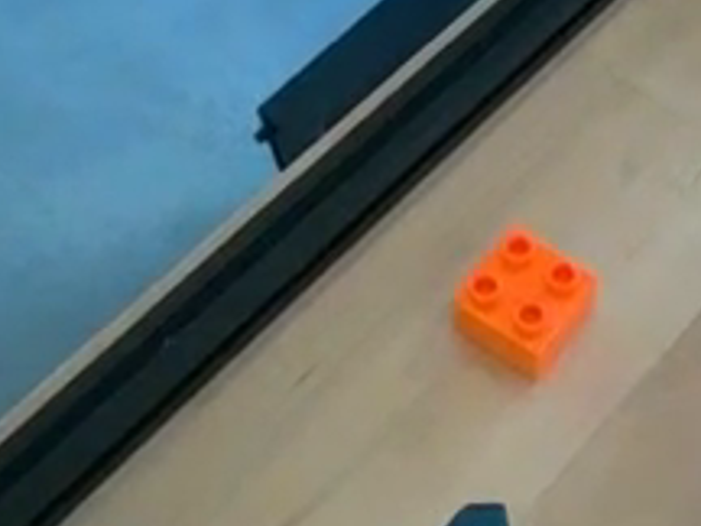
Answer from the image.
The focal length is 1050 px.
Of the surface at (566, 443) and the surface at (326, 1), which is a longer way from the camera?
surface at (326, 1)

distance camera the surface at (264, 475)
Measure in cm.
31.6

Say the depth of the surface at (293, 462). Measure in cm.
31.6

i need the depth for the surface at (287, 241)
Measure in cm.
33.8

